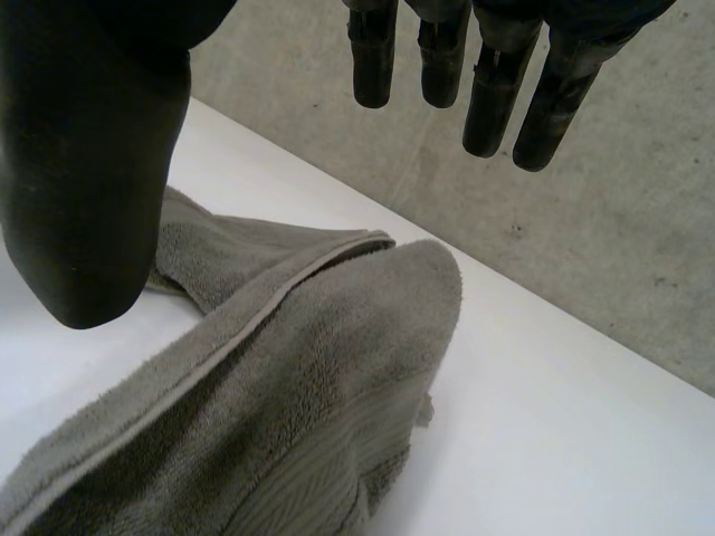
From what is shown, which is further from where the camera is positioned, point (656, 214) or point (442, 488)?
point (656, 214)

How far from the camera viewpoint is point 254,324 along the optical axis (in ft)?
0.784

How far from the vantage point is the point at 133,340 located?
0.919ft

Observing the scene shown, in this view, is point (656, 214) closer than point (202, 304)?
No

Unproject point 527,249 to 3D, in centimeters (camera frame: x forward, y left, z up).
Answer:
(68.7, -27.3, 2.3)

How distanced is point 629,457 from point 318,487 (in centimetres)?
33.8

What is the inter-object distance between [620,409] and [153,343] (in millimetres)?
457

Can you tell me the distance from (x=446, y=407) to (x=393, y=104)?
1.806ft

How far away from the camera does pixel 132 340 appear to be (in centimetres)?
28.0

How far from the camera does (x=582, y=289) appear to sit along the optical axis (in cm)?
66.3

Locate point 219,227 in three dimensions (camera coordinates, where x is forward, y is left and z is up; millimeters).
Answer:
(411, 125, 35)

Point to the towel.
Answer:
(280, 391)

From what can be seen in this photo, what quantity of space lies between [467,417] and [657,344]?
0.455 m

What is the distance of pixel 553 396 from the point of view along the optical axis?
1.386 ft

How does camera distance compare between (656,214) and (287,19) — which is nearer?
(656,214)

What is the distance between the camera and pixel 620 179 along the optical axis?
61.0cm

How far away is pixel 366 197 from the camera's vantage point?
2.615ft

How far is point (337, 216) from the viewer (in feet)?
2.115
